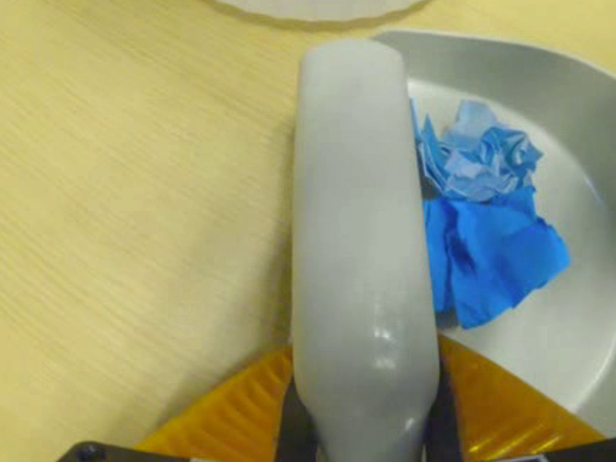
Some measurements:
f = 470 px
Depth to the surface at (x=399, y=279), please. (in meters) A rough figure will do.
Roughly 0.12m from the viewpoint.
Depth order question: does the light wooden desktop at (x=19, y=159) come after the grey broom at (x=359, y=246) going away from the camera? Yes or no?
yes
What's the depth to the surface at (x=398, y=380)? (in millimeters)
Maybe 113mm.
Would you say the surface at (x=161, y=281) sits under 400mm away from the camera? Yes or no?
yes
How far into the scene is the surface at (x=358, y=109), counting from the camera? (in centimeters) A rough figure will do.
It's roughly 14cm from the lens.
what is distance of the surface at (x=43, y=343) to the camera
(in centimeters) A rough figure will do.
Somewhere near 20cm.
